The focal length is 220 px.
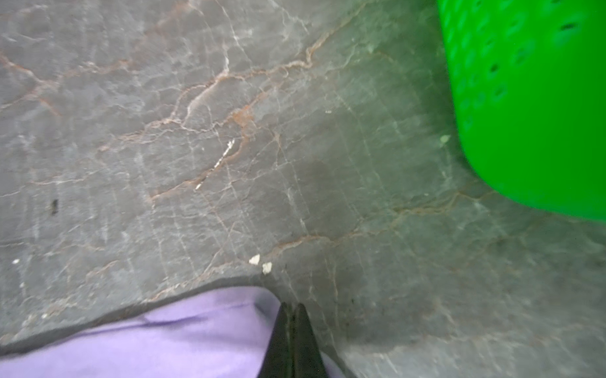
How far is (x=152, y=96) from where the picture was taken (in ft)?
0.42

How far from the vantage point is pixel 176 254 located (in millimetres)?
118

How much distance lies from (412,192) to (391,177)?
1.2cm

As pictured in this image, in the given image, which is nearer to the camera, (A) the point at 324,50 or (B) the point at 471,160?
(B) the point at 471,160

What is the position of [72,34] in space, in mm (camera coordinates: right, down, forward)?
(-152, -96, 139)

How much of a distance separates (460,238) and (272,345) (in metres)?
0.09

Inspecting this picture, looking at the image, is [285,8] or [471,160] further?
[285,8]

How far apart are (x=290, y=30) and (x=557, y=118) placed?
0.390ft

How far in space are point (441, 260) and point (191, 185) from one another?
0.13 meters

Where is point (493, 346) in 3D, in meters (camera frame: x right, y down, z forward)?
(0.083, 0.065, 0.100)

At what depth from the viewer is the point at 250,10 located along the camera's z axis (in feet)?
0.42

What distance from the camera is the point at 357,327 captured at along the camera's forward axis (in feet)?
0.35

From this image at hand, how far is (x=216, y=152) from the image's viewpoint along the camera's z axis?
0.12m

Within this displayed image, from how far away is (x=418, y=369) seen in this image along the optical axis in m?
0.10

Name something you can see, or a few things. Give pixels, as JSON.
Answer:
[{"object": "green mesh basket", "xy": [539, 92]}]

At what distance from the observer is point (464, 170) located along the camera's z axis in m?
0.11

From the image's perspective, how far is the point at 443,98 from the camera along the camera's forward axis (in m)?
0.11
